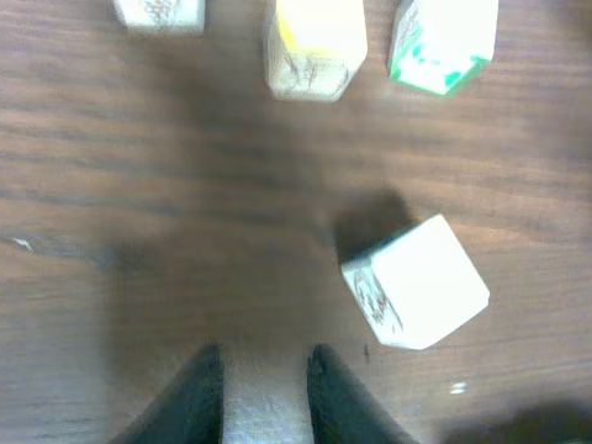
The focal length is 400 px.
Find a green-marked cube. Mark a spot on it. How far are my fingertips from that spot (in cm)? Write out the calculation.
Where the fingertips would meet: at (261, 364), depth ~ 9.5 cm
Green-marked cube: at (444, 28), depth ~ 15.3 cm
Ahead = object depth - fingertip depth = 15.3 - 9.5 = 5.8 cm
Right of the fingertips ~ 7.0 cm
Down from the fingertips ~ -10.9 cm
Straight-line distance = sqrt(ahead**2 + right**2 + down**2) = sqrt(5.8**2 + 7.0**2 + (-10.9)**2) = 14.2 cm
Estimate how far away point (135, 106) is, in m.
0.154
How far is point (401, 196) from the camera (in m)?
0.165
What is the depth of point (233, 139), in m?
0.158
